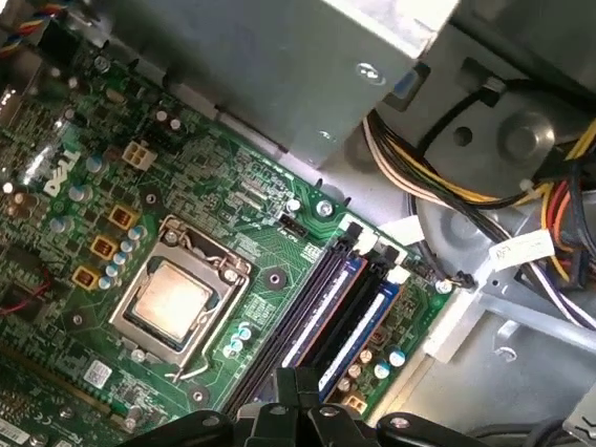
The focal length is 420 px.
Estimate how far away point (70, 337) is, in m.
0.218
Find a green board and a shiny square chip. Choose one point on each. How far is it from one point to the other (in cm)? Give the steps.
Green board: at (61, 272), depth ~ 21.5 cm
Shiny square chip: at (172, 298), depth ~ 20.9 cm
Difference across the image ~ 6.1 cm
Depth difference = 21.5 - 20.9 = 0.6 cm
Straight-line distance = sqrt(difference across the image**2 + depth difference**2) = sqrt(6.1**2 + 0.6**2) = 6.1 cm
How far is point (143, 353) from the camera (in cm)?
21.4
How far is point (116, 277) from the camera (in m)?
0.211
